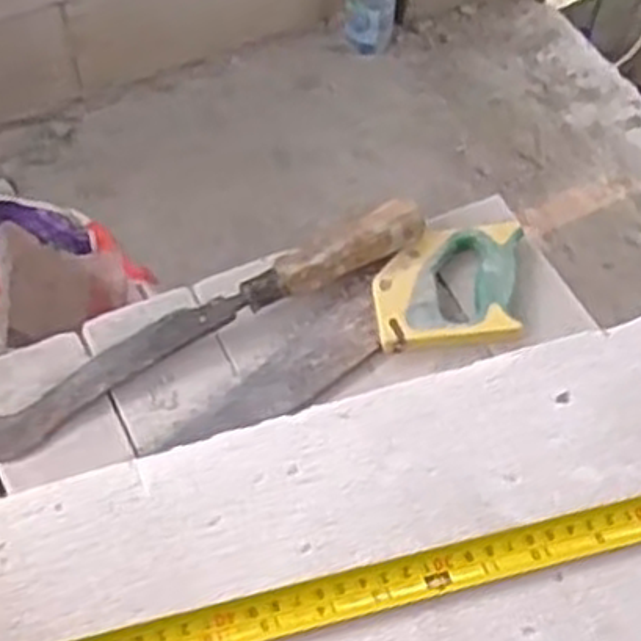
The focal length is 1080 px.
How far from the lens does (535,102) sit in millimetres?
1944

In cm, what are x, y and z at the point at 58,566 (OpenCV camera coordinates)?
(-11.5, 10.8, 47.2)

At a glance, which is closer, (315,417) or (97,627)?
(97,627)

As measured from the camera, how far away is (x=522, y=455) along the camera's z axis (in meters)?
0.512

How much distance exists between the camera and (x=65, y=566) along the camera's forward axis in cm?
47.2

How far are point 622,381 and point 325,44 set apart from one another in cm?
152.2

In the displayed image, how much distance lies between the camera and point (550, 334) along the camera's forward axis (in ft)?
3.001

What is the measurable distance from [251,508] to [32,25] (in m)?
1.362

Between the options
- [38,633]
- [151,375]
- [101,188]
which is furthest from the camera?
[101,188]

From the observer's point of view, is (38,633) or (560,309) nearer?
(38,633)

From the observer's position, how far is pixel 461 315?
927 millimetres

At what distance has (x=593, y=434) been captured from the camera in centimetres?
51.8

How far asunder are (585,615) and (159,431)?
0.454m

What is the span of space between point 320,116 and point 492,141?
0.302 meters

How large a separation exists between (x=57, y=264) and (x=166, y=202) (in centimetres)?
51.5

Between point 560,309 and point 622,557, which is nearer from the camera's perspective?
point 622,557

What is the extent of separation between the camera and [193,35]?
6.024 feet

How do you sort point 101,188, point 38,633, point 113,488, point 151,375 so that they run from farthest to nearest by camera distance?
point 101,188
point 151,375
point 113,488
point 38,633

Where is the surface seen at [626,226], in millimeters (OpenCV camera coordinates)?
(504, -154, 1772)

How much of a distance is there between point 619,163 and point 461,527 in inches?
58.00

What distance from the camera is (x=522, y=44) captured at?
2.006 metres

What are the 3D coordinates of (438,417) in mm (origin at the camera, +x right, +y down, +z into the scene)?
(57, 47, 520)

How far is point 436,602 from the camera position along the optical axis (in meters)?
0.470
